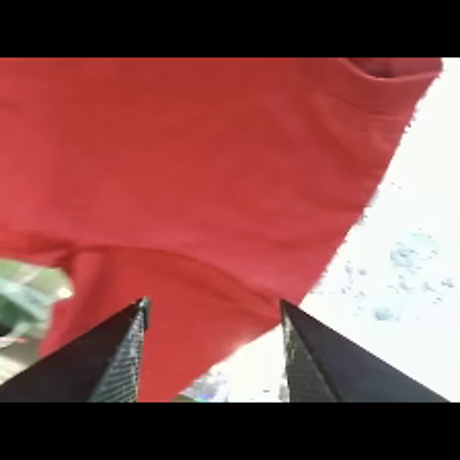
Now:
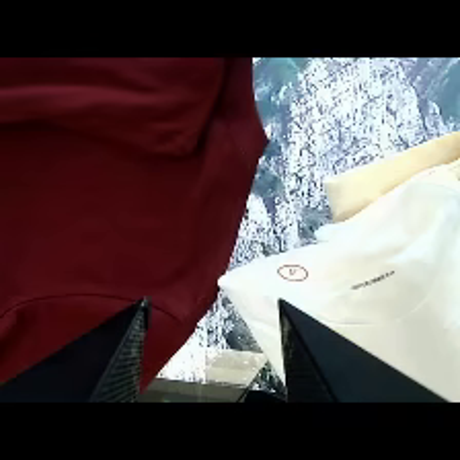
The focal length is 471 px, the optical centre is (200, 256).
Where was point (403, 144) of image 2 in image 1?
out of view
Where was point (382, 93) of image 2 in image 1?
out of view
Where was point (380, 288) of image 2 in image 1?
out of view
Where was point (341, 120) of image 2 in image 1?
out of view
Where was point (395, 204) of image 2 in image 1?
out of view
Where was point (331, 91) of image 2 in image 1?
out of view
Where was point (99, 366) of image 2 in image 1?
on the gripper
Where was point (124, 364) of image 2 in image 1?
on the gripper
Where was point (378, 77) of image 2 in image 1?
out of view
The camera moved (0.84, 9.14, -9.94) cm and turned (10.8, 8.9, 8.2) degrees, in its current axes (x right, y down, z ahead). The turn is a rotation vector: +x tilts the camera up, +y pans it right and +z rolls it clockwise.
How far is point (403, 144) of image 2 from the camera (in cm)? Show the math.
In image 1: out of view, so can't triangulate
Estimated depth ≈ 40.8 cm
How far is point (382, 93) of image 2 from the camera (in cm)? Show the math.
In image 1: out of view, so can't triangulate
Estimated depth ≈ 40.8 cm
